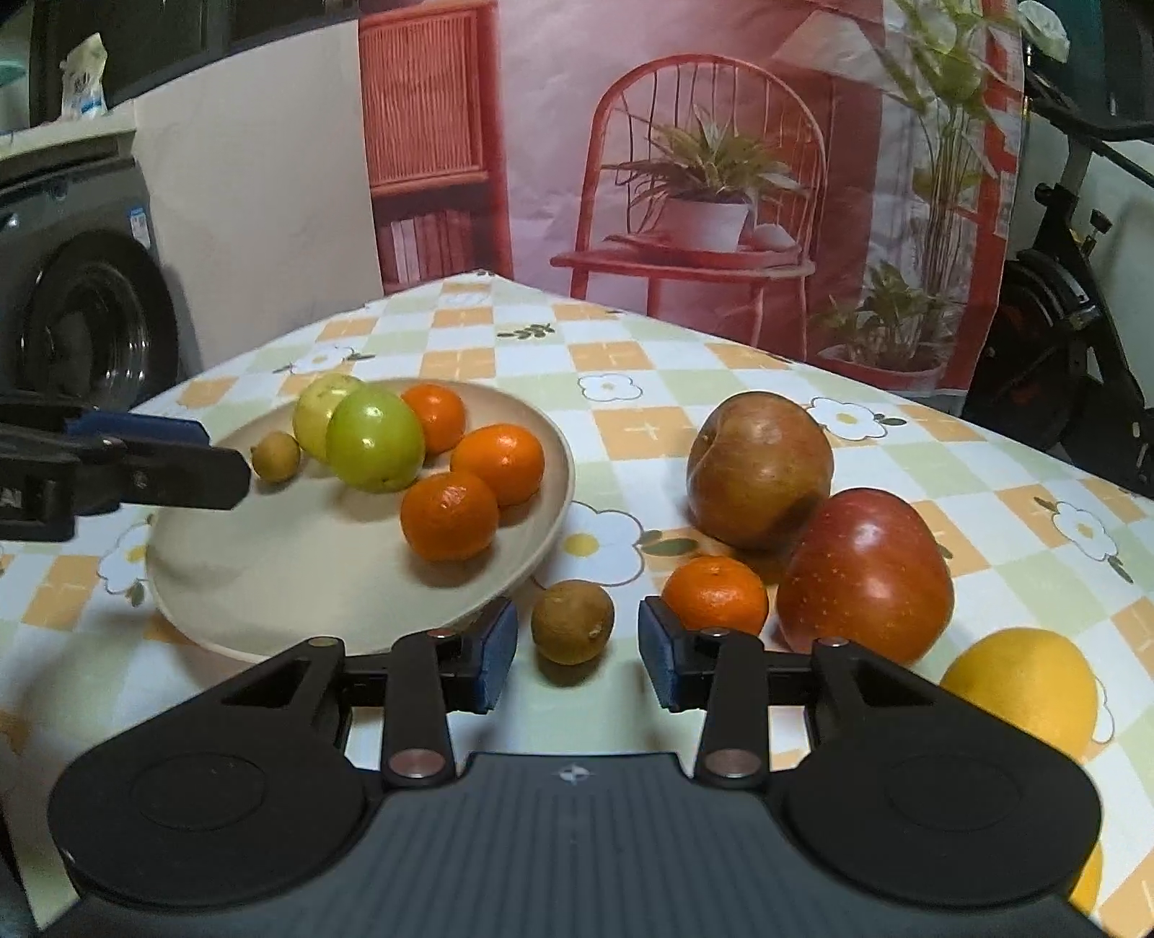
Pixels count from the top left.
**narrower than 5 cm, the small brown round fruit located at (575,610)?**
yes

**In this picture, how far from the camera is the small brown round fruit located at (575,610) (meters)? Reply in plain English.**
The small brown round fruit located at (575,610) lies at roughly 0.146 m from the camera.

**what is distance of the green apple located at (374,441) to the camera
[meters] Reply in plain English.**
In camera coordinates, the green apple located at (374,441) has a depth of 0.218 m.

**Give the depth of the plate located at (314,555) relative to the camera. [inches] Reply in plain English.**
The plate located at (314,555) sits 8.3 in from the camera.

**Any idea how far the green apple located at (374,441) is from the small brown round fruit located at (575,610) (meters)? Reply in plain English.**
The segment joining the green apple located at (374,441) and the small brown round fruit located at (575,610) has a length of 0.123 m.

